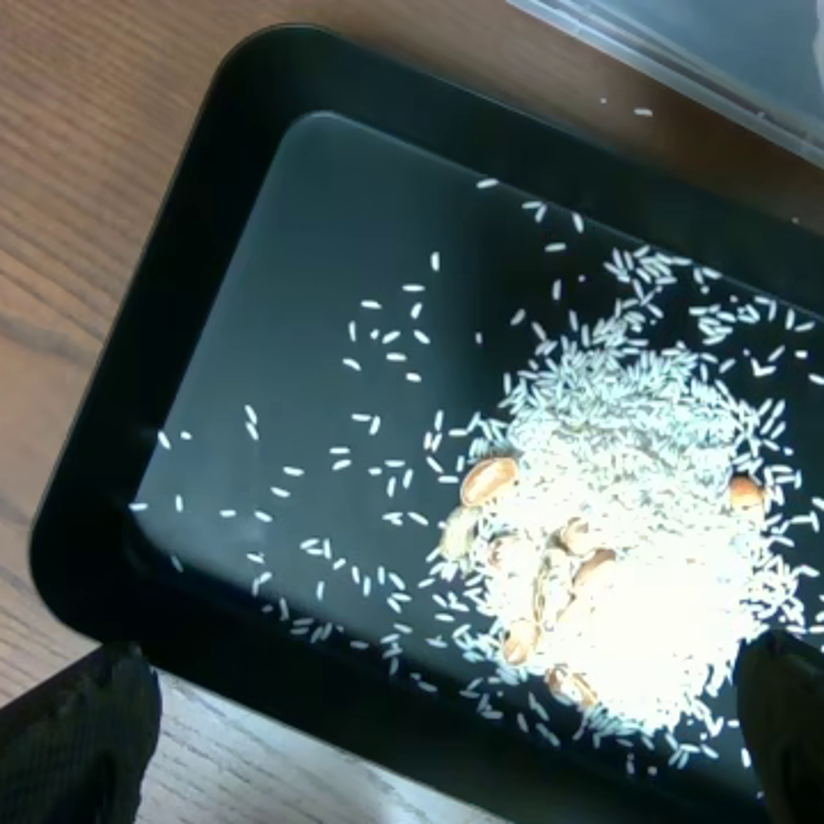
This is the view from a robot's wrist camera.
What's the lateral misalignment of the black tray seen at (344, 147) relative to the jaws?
3.1 centimeters left.

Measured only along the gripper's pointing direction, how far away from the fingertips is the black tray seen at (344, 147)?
18.9 centimeters.

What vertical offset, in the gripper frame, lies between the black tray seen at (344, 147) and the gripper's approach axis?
4.3 centimeters up.

